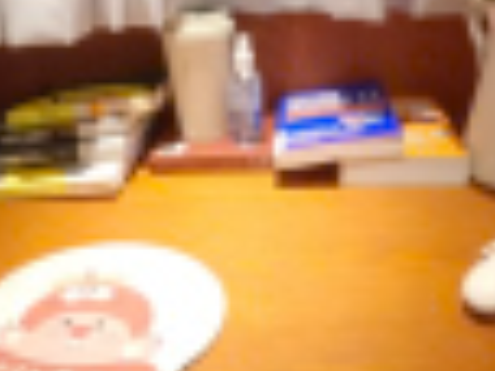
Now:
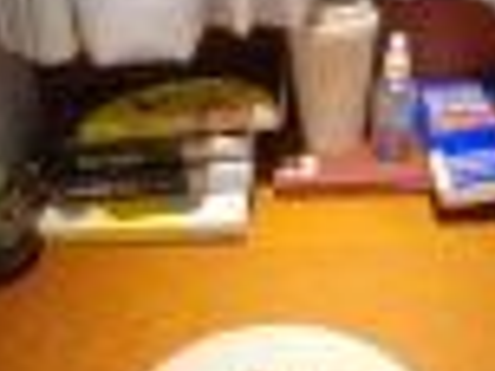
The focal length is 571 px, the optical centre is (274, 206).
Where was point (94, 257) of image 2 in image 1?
[3, 208]
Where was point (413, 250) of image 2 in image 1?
[249, 202]
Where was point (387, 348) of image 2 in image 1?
[202, 258]
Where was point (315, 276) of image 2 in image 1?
[163, 217]
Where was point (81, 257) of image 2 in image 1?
out of view
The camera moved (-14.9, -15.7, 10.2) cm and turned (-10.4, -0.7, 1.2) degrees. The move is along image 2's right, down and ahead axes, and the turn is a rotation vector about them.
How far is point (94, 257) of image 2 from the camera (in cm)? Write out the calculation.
Match in image 1: (3, 208)
Lens distortion: too large to triangulate
Depth ≈ 53.9 cm
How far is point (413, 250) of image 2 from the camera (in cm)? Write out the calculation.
Match in image 1: (249, 202)
Lens distortion: small
Without the rotation = (249, 202) rotated by (10.4, 0.7, -1.2) degrees = (254, 98)
Parallax in x = 254 - 413 = -159 px
Pixels from centre = 254 - 274 = -20 px
Depth = (focal length × move right - pixels from centre × move ahead) / parallax = (571 × (-14.9) - (-20) × 10.2) / (-159) = (-8507.9 - (-204)) / (-159) = -8303.9 / (-159) = 52.2 cm
